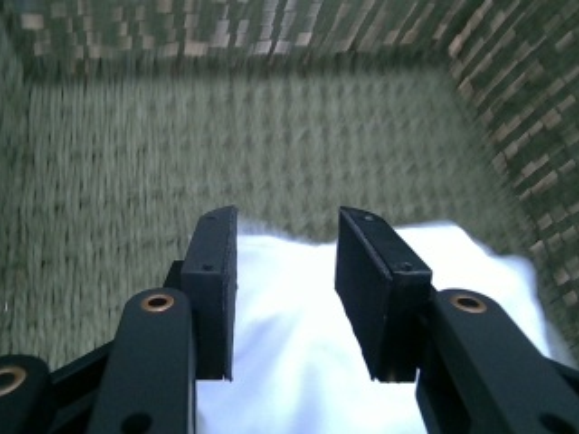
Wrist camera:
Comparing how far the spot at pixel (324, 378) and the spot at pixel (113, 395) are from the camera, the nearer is the spot at pixel (113, 395).
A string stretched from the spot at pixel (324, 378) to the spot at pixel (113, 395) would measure eleven centimetres.
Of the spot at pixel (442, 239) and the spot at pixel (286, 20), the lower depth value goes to the spot at pixel (442, 239).
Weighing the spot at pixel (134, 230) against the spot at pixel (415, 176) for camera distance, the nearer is the spot at pixel (134, 230).
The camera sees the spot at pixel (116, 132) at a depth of twenty centimetres.
